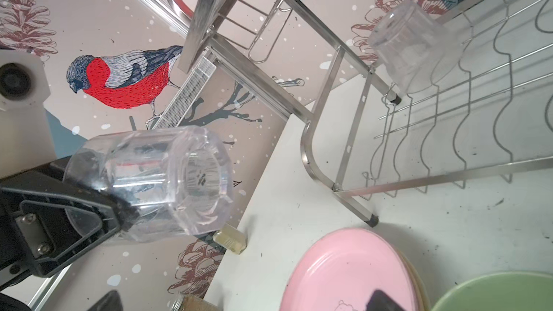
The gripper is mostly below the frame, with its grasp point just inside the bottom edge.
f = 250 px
In the image from the wrist camera, what shift lines the gripper up on the steel dish rack located at (503, 119)? Use mm. Answer: 300 millimetres to the right, 2 millimetres up
Is the gripper going to be short of the steel dish rack located at (503, 119) even after moving 400 millimetres in the direction it points? Answer: no
Left or right: where is the pink plate located at (350, 264) relative to the jaws? Answer: right
How deep is the pink plate located at (350, 264) relative to the fingertips, in the gripper's pointing direction? Use mm. Answer: 169 millimetres
